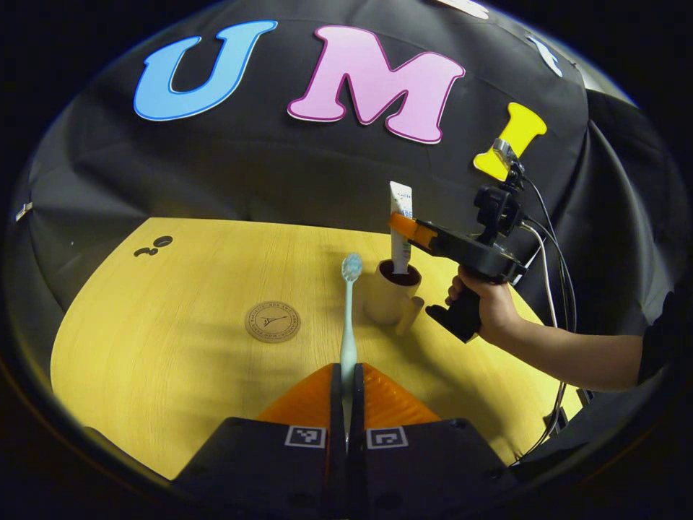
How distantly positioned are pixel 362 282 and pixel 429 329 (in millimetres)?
174

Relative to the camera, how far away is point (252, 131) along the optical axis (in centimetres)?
39.6

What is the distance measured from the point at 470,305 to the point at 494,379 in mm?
203

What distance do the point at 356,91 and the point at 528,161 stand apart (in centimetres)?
58.3

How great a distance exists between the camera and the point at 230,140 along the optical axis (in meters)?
0.399

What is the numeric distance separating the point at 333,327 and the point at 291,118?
1.549ft

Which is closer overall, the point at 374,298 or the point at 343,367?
the point at 343,367

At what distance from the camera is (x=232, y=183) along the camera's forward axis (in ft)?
1.591

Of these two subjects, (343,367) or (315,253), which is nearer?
(343,367)

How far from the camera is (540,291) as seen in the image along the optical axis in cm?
74.1

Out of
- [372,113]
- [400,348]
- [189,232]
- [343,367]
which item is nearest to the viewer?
[343,367]

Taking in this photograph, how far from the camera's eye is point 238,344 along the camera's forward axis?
28.4cm

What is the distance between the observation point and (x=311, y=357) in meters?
0.296

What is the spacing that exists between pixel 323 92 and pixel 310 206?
0.333m

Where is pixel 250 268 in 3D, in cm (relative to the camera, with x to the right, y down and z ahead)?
(-19.4, 1.8, 43.8)

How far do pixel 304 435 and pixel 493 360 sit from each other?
42.1cm

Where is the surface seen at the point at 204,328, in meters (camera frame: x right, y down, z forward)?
(-0.215, 0.117, 0.289)

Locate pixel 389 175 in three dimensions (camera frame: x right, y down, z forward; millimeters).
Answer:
(109, -244, 549)

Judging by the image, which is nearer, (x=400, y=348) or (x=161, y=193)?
(x=400, y=348)

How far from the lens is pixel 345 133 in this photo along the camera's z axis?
0.449 m

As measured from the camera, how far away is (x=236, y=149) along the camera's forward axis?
42.2cm

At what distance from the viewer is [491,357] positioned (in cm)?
33.7

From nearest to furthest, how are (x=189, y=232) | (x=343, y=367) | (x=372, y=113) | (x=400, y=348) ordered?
(x=343, y=367) → (x=400, y=348) → (x=372, y=113) → (x=189, y=232)
